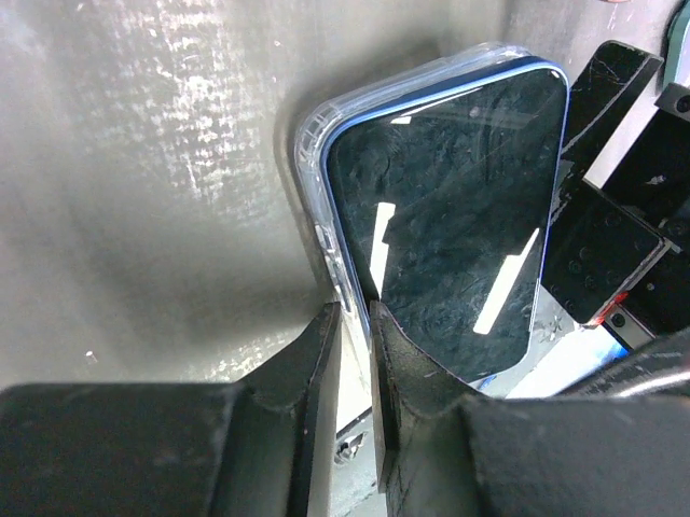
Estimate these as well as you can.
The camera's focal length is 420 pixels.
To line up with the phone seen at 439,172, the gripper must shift right.
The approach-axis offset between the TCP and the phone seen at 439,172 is 1.9 cm.
